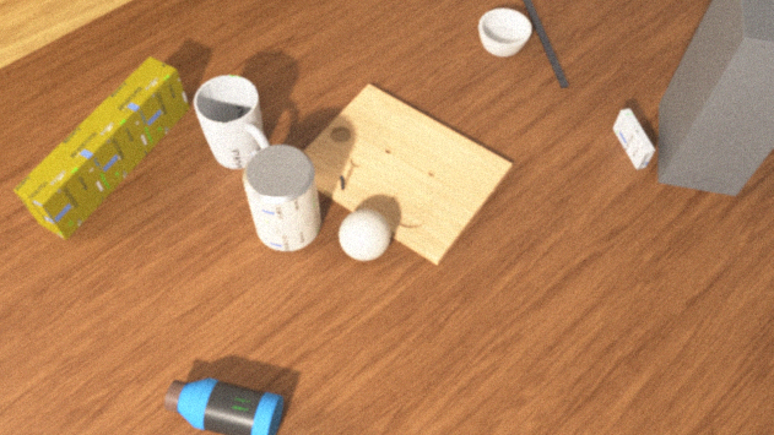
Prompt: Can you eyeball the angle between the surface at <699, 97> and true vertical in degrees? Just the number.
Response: 0

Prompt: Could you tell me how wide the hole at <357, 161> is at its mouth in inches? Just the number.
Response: 0.6

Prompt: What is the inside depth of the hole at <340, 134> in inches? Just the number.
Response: 0.4

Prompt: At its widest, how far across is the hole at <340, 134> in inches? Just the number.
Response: 1.0

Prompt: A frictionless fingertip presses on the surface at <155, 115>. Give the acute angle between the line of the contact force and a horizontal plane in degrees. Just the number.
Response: 0

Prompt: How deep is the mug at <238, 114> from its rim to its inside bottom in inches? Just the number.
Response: 3.5

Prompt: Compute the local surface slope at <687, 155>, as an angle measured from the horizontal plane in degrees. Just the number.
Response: 90

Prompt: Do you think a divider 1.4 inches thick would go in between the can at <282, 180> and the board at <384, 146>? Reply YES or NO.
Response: NO

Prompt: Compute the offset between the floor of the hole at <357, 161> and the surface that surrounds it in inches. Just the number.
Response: 0.2

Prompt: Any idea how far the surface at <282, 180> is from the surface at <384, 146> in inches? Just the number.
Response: 7.3

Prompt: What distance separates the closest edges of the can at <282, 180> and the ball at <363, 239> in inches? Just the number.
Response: 1.1

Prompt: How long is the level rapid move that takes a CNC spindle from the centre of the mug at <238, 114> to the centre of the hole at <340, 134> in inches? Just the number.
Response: 5.0

